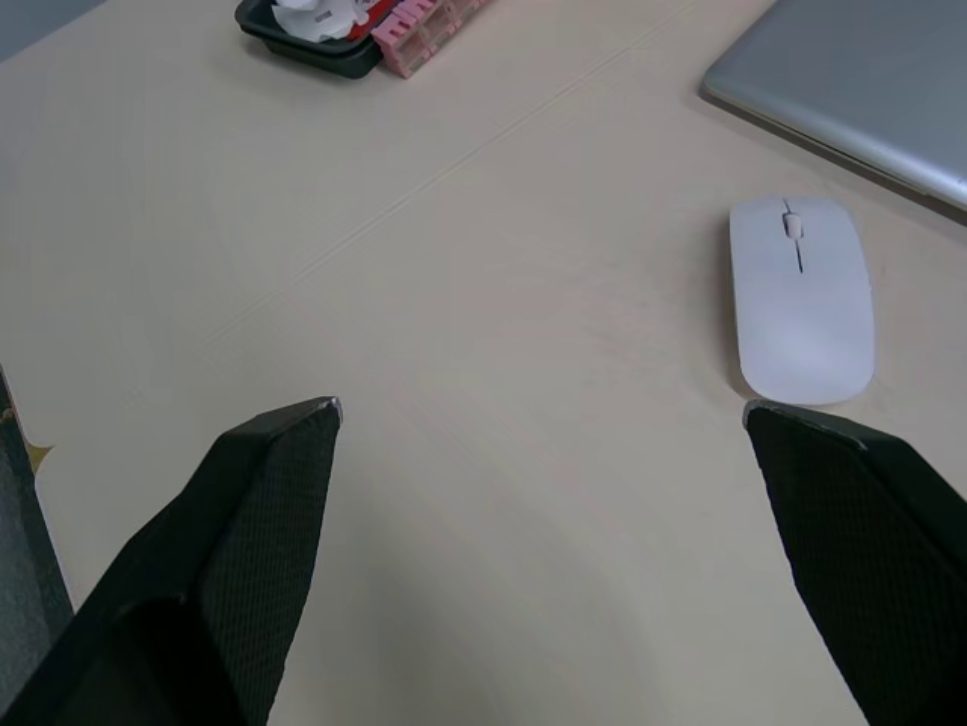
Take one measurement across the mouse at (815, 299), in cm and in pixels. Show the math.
True size ≈ 5.7 cm
Opposite edges: (735, 304), (872, 296)
Size in pixels = √((872 − 735)² + (304 − 296)²) = 137 px
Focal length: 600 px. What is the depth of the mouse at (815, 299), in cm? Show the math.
Depth = focal length × true size ÷ size in pixels = 600 × 5.7 ÷ 137 = 25.0 cm
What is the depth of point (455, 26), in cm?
42.3
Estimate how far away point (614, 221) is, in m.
0.324
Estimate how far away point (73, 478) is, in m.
0.328
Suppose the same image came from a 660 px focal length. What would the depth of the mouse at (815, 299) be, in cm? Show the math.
Depth = focal length × true size ÷ size in pixels = 660 × 5.7 ÷ 137 = 27.5 cm
